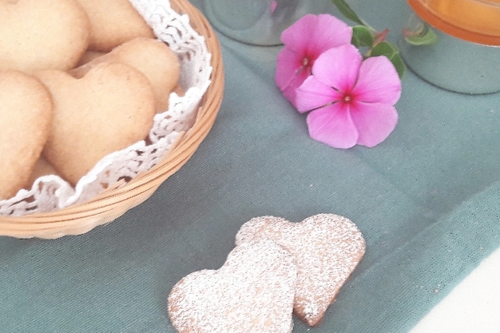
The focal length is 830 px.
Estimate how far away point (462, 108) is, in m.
0.414
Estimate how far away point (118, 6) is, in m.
0.368
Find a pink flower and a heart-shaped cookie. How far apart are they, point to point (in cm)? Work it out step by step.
Pink flower: at (350, 98), depth ≈ 38.5 cm
Heart-shaped cookie: at (18, 31), depth ≈ 34.0 cm
Offset in the image plane ≈ 14.5 cm
Depth offset = 38.5 - 34.0 = 4.5 cm
Distance = √(offset in the image plane² + depth offset²) = √(14.5² + 4.5²) = 15.2 cm
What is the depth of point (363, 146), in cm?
39.4
